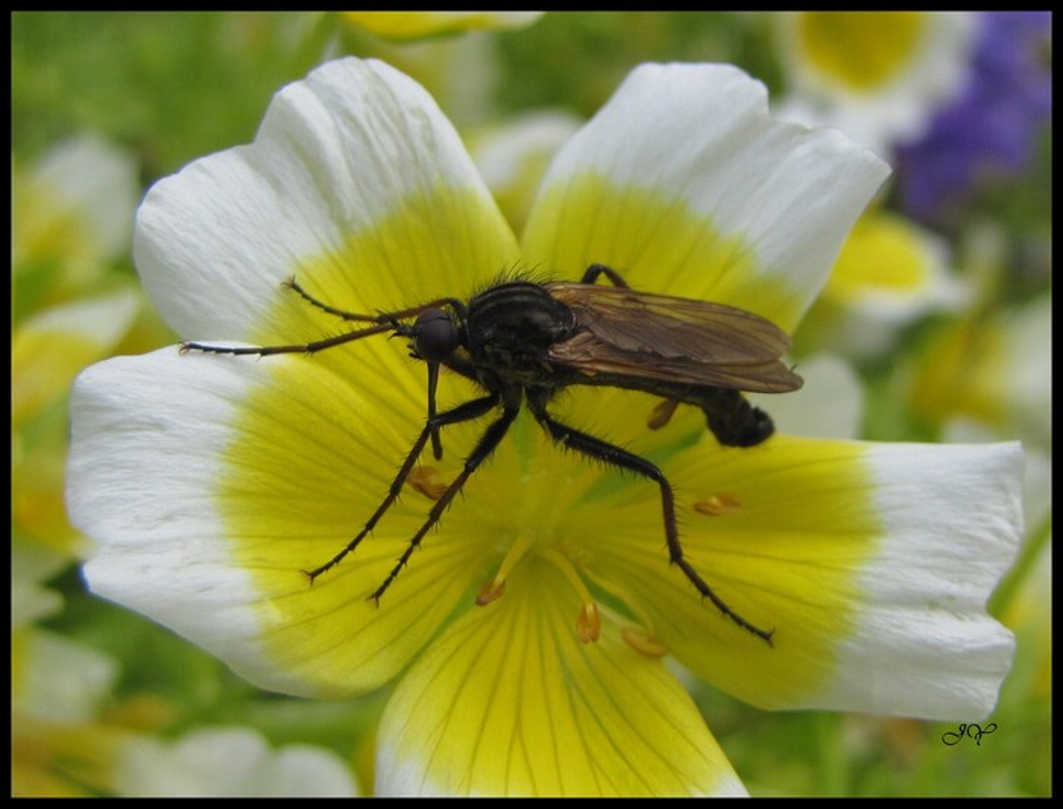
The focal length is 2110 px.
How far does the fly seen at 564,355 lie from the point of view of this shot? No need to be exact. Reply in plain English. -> Maybe 3 in.
